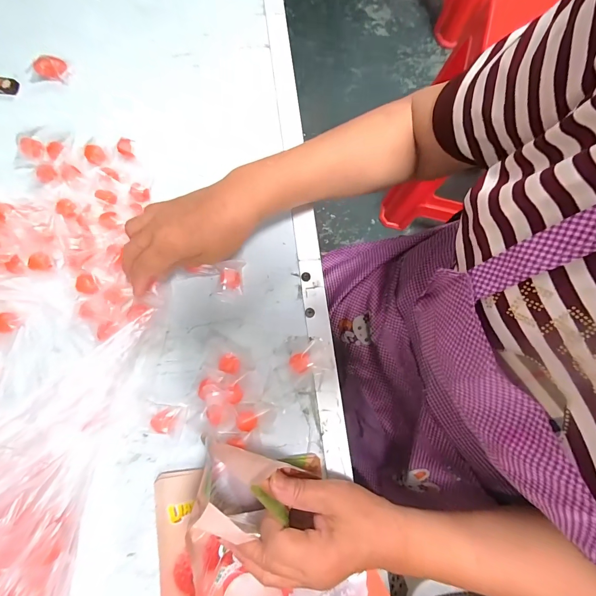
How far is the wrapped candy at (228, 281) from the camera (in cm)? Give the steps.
Edges: (230, 260), (229, 302)
Real span ≈ 4.4 cm
Apparent span = √((230 − 229)² + (302 − 260)²) = 42 px
Focal length ≈ 320 px
Depth = focal length × real span / apparent span = 320 × 4.4 / 42 = 33.5 cm
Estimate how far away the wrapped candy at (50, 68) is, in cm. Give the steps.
Edges: (31, 68), (68, 68)
Real span ≈ 4.4 cm
Apparent span = 68 − 31 = 37 px
Depth = focal length × real span / apparent span = 320 × 4.4 / 37 = 38.1 cm
